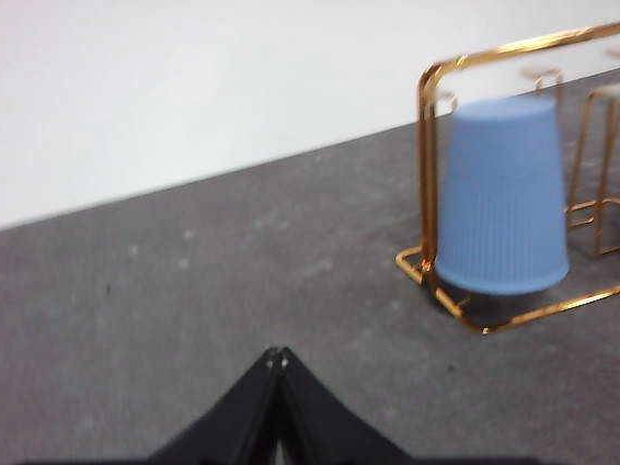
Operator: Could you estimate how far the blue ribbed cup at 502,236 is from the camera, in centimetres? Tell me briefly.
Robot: The blue ribbed cup at 502,236 is at a depth of 29.3 centimetres.
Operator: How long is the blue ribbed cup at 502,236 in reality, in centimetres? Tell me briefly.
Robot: Lengthwise, the blue ribbed cup at 502,236 comes in at around 11.7 centimetres.
